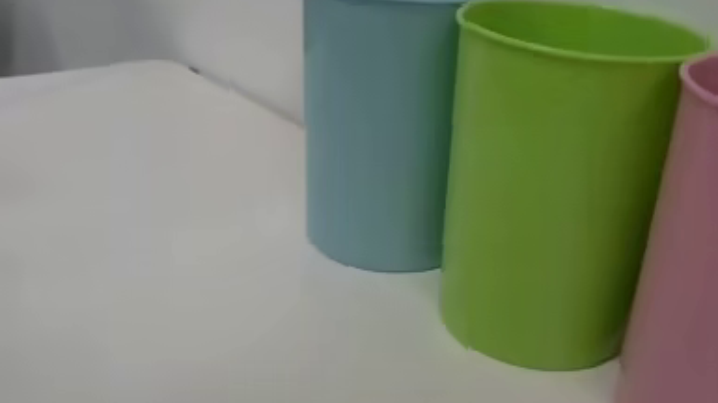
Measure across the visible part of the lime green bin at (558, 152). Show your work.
True size ≈ 26.8 cm
Edges: (514, 362), (587, 6)
Apparent size = √((587 - 514)² + (362 - 6)²) = 363 px
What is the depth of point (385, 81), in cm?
53.4
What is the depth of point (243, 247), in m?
0.634
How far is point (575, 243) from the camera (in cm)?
46.5
